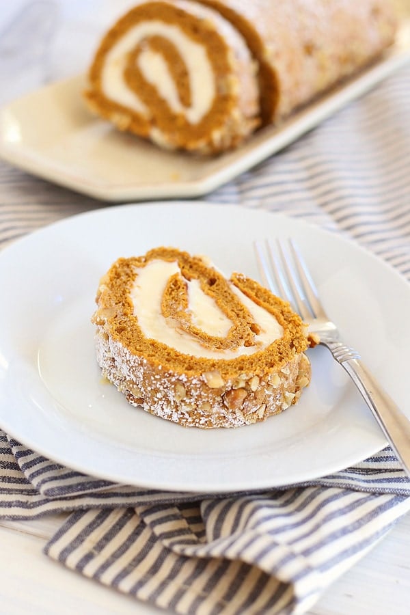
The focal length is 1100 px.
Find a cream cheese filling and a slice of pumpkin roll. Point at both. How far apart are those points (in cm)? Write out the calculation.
Cream cheese filling: at (198, 311), depth: about 46.0 cm
Slice of pumpkin roll: at (198, 342), depth: about 44.1 cm
Gap in the image plane: about 1.2 cm
Depth gap = 46.0 - 44.1 = 1.9 cm
Total distance = sqrt(gap in the image plane^2 + depth gap^2) = sqrt(1.2^2 + 1.9^2) = 2.2 cm
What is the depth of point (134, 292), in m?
0.470
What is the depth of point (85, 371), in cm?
45.4
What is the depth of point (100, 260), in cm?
52.0
